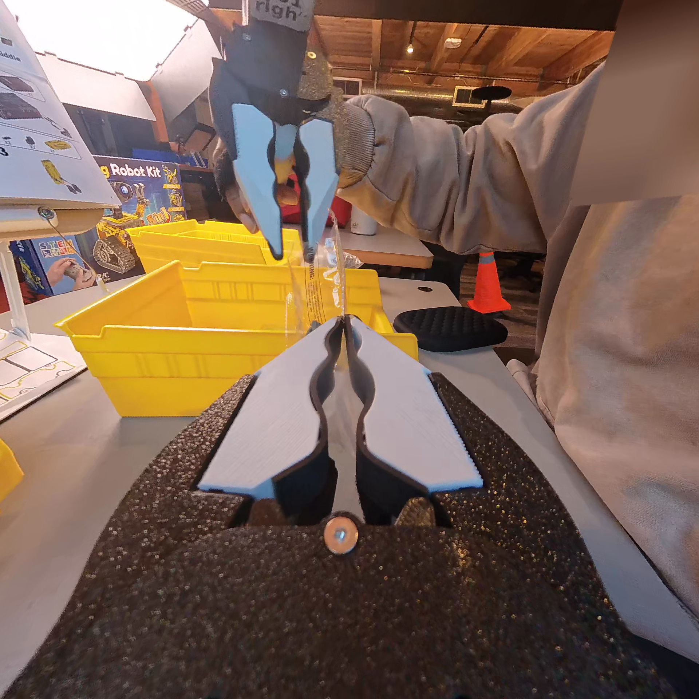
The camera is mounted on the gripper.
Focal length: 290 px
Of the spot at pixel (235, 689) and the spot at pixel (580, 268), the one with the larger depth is the spot at pixel (580, 268).
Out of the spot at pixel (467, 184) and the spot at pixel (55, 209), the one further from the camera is the spot at pixel (467, 184).
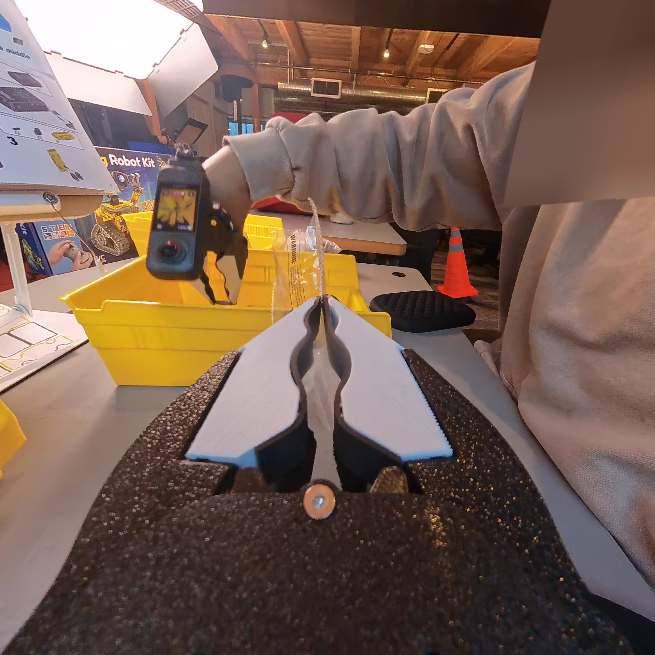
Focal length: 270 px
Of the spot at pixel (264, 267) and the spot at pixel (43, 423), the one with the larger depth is the spot at pixel (264, 267).
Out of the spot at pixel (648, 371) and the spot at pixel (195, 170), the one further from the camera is the spot at pixel (195, 170).
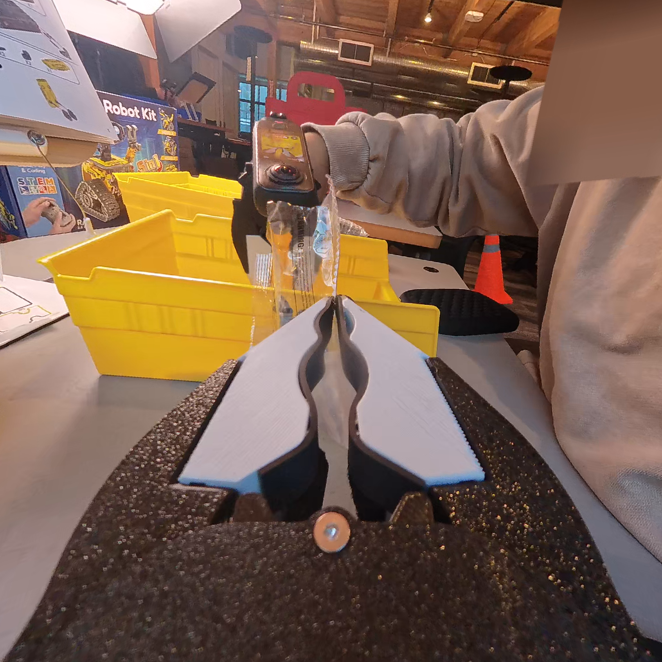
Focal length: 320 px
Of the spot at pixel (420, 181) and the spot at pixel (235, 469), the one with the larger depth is the spot at pixel (420, 181).
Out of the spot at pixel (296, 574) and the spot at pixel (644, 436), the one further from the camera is the spot at pixel (644, 436).
